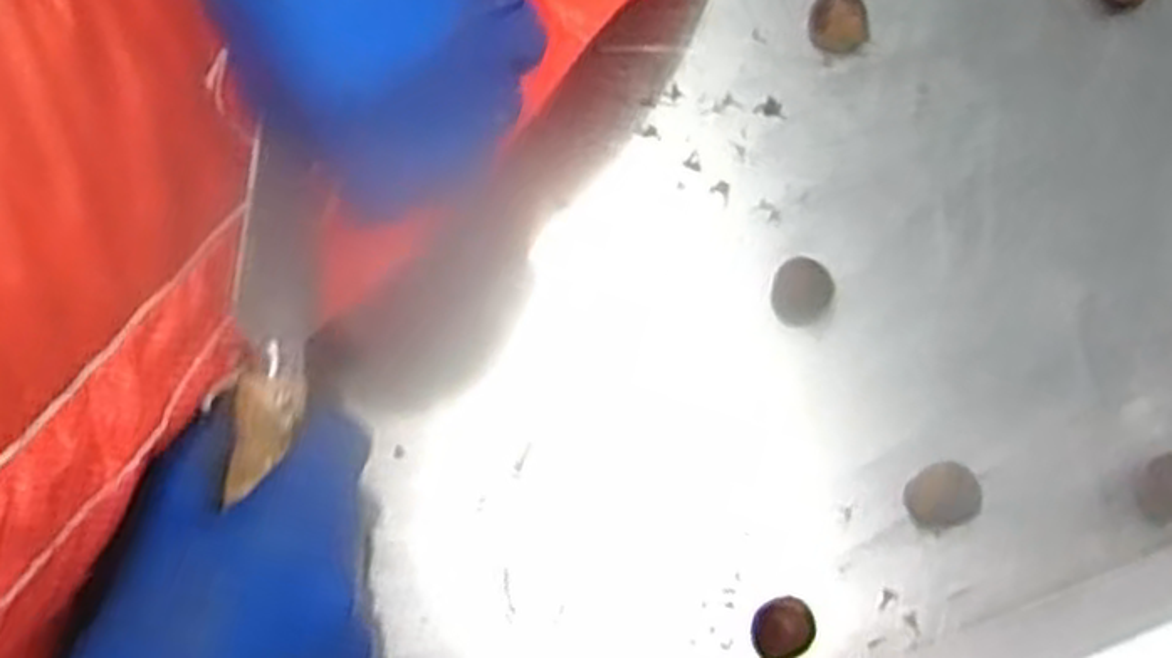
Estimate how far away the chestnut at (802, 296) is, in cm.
45.4
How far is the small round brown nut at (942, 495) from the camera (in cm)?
43.1
